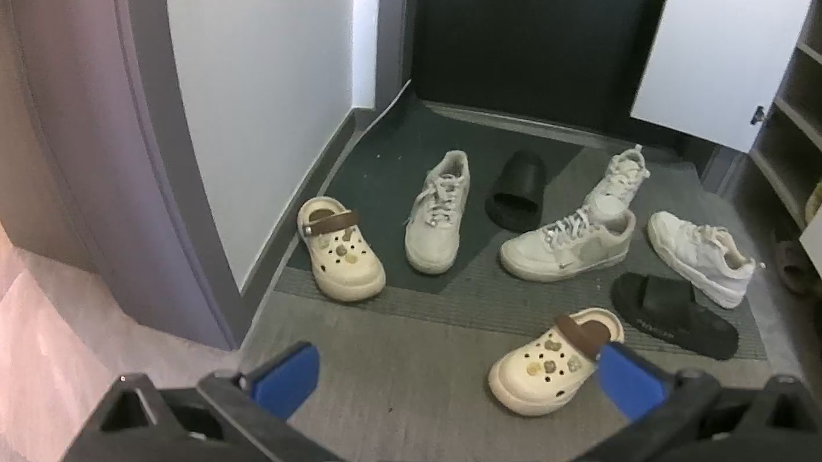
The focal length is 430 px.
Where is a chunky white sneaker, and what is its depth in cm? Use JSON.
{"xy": [431, 238], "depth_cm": 77.6}
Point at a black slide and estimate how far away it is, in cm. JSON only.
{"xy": [662, 307], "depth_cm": 72.7}
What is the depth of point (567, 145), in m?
1.190
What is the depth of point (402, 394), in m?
0.611
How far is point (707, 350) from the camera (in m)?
0.713
